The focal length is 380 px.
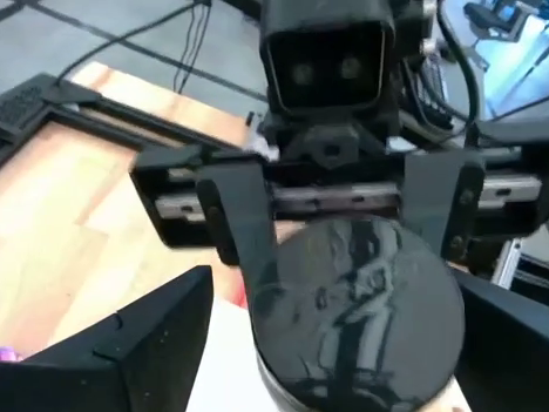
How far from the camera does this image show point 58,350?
6.1 centimetres

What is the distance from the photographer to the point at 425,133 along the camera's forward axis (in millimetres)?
800

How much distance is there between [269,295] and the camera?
0.271 feet

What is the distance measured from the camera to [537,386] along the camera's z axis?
64 millimetres

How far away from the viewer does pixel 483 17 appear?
3.783 metres

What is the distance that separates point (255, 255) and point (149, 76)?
2.222 m

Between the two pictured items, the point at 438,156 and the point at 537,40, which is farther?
the point at 537,40

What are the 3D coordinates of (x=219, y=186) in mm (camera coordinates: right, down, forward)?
(-22, -8, 155)

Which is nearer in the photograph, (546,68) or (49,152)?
(49,152)

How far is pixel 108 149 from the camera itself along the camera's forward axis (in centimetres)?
55.6

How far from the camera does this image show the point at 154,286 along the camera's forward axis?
443 millimetres

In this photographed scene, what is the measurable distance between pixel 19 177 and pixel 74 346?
50.8 cm

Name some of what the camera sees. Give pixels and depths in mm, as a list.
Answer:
- black cap [358,301]: 79 mm

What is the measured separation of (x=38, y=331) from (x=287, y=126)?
1.135ft

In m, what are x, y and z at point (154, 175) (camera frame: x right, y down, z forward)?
(-0.055, -0.014, 0.175)

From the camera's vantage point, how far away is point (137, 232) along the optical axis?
483 mm

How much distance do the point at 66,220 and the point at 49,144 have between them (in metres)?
0.133
